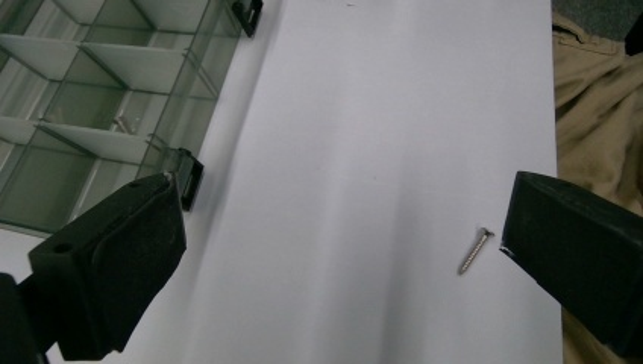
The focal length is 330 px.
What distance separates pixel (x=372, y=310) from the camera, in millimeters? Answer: roughly 152 mm
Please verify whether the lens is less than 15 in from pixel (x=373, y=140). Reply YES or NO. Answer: YES
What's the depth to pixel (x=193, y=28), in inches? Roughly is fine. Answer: roughly 8 in
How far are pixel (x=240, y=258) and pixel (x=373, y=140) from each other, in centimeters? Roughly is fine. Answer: roughly 9 cm
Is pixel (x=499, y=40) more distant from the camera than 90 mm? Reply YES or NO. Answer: YES
